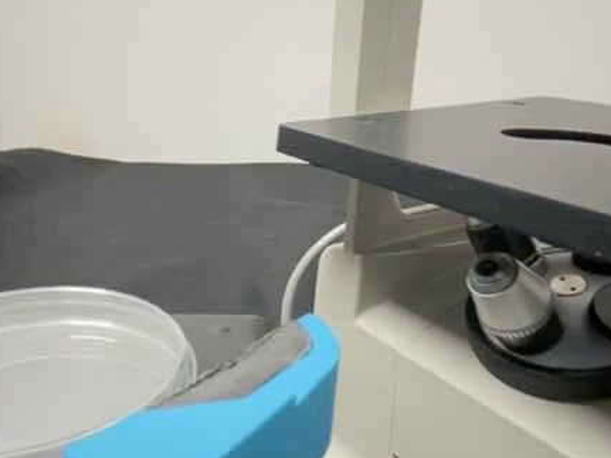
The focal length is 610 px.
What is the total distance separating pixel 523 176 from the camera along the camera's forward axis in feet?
0.61

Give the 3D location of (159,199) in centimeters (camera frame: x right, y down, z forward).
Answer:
(-19.2, -3.9, 80.3)

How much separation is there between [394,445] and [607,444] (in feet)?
0.32

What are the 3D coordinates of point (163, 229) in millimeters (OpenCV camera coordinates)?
(-163, 0, 699)

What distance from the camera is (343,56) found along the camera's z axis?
31.7cm

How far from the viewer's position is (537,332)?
8.77 inches

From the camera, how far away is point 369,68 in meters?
0.32

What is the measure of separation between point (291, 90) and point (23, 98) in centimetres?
45.5

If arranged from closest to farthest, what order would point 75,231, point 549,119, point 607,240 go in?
point 607,240, point 549,119, point 75,231

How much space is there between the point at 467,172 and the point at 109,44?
944 mm

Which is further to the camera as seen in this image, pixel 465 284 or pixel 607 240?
pixel 465 284

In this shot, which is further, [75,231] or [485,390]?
[75,231]

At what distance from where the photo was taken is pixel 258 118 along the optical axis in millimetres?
1073

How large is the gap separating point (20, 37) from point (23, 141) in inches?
6.84

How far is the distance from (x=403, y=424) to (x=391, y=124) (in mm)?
132

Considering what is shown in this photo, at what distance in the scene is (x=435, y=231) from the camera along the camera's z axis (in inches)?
12.43

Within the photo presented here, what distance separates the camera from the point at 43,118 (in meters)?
1.05

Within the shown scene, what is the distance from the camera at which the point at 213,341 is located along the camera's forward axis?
219 millimetres

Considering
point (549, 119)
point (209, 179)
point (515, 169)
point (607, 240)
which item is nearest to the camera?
point (607, 240)

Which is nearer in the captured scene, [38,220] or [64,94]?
[38,220]

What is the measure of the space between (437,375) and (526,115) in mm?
125

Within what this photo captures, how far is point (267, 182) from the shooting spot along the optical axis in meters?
0.85

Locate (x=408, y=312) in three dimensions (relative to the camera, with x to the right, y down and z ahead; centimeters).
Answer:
(4.9, 4.0, 29.7)
